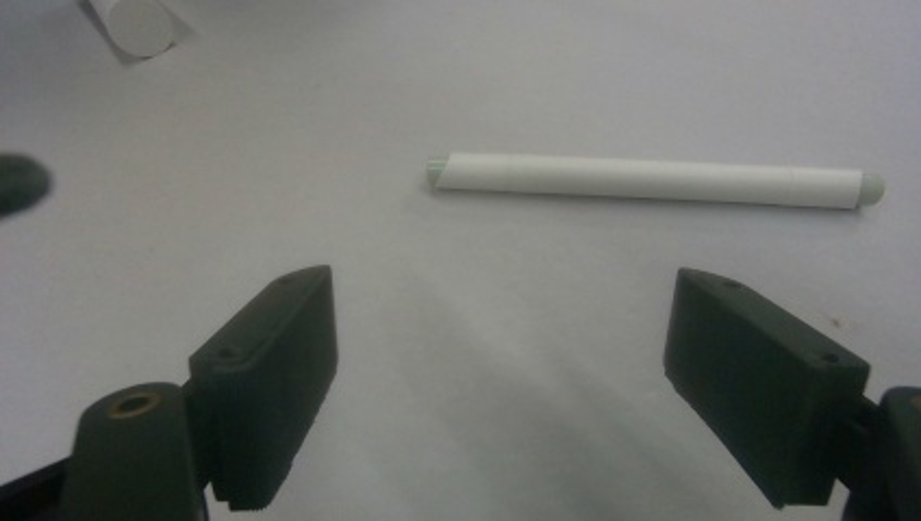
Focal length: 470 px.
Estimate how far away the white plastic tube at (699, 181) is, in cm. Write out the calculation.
Real size: about 14.6 cm
Opposite edges: (428, 168), (882, 191)
Apparent size = sqrt((882 - 428)^2 + (191 - 168)^2) = 455 px
Depth = focal length * real size / apparent size = 470 * 14.6 / 455 = 15.1 cm
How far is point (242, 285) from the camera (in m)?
0.154
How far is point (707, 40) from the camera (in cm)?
20.7
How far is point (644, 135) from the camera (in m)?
0.178
